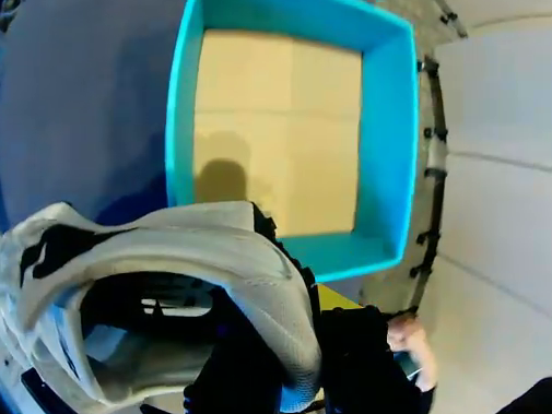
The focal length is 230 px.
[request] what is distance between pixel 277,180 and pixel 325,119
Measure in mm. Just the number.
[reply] 132
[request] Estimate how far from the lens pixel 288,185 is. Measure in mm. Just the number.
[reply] 378
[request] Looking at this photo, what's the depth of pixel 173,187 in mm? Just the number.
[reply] 210
